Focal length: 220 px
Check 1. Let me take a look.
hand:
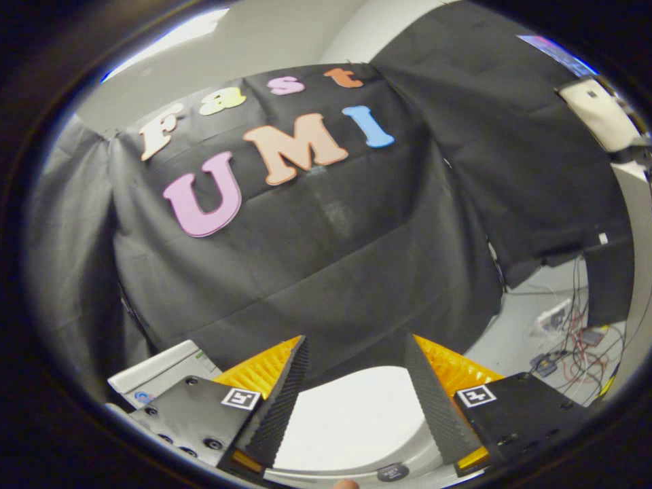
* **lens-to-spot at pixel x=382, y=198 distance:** 0.808 m
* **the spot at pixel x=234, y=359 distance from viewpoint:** 0.607 m
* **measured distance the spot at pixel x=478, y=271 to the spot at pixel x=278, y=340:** 0.904 m
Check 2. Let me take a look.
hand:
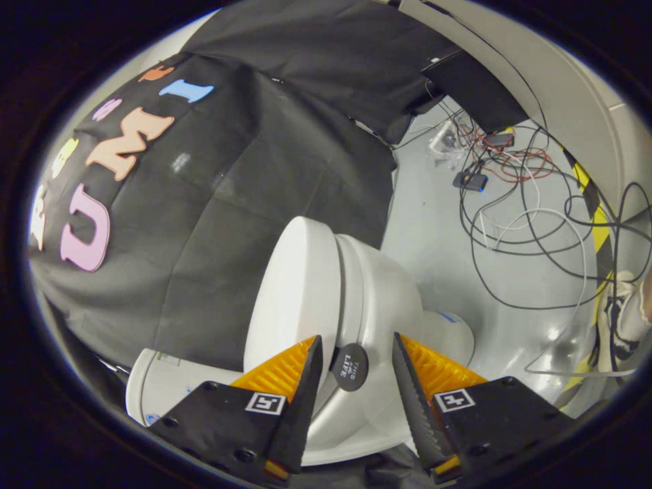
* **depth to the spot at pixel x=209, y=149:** 0.663 m
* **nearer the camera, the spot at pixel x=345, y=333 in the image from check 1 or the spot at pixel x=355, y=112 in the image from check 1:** the spot at pixel x=345, y=333 in the image from check 1
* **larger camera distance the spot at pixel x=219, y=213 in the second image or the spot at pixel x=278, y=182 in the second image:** the spot at pixel x=278, y=182 in the second image
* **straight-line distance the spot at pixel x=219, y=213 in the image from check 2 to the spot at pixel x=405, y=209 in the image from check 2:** 0.678 m
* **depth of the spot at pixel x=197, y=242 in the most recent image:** 0.628 m
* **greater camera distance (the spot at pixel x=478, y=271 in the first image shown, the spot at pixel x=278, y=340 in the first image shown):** the spot at pixel x=478, y=271 in the first image shown
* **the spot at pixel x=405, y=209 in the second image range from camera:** 0.823 m
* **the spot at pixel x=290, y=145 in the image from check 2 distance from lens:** 0.822 m
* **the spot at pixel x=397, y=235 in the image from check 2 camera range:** 0.803 m
